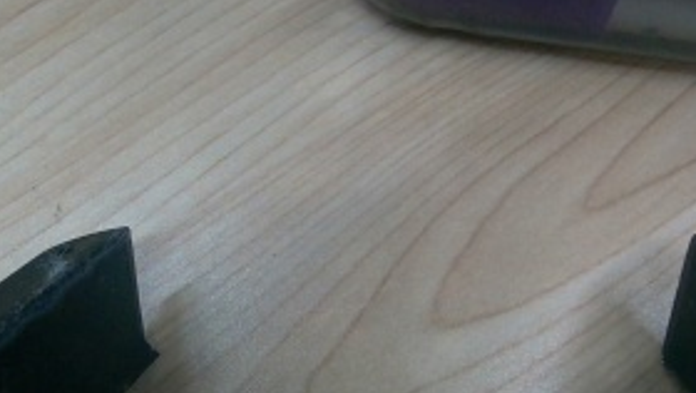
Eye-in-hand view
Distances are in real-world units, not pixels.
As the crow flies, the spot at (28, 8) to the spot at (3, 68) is 1.9 centimeters.
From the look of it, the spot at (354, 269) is 10.3 centimeters from the camera.
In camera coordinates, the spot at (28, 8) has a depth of 13.6 centimeters.
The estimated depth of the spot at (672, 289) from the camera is 10.1 centimeters.
